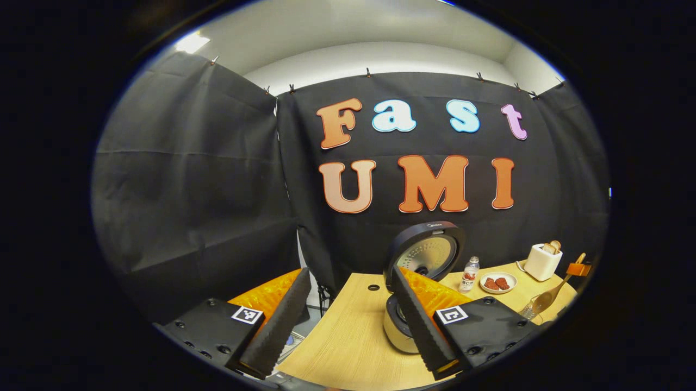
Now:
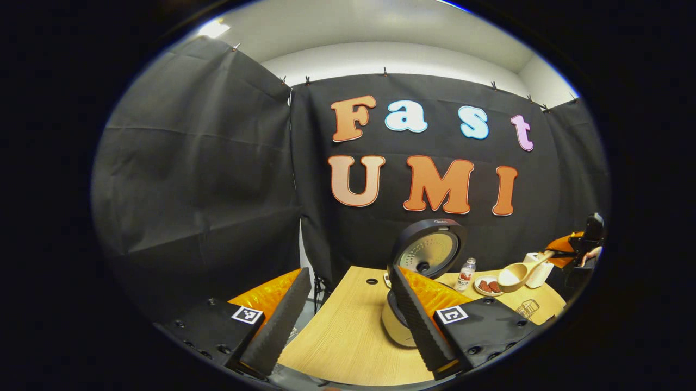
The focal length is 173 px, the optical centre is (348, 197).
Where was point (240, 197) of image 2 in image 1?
[233, 213]
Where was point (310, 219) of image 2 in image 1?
[307, 228]
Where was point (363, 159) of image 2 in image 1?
[354, 164]
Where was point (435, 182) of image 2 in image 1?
[429, 181]
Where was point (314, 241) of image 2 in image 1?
[313, 251]
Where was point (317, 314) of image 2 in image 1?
[320, 322]
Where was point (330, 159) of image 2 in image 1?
[321, 167]
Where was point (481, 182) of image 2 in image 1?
[477, 177]
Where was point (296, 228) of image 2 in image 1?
[293, 239]
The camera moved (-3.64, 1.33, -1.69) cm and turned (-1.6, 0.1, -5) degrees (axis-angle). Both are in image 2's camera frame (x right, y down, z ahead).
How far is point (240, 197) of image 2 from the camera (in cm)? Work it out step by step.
In image 1: (233, 213)
Lens distortion: too large to triangulate
Depth by eye ≈ 64.7 cm
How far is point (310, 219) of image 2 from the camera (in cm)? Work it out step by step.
In image 1: (307, 228)
Lens distortion: small
Corrected for the turn = (307, 228) rotated by (1.6, -0.1, 5) degrees = (305, 219)
Disparity in x = 305 - 310 = -5 px, too small to triangulate
Depth by eye ≈ 109.0 cm
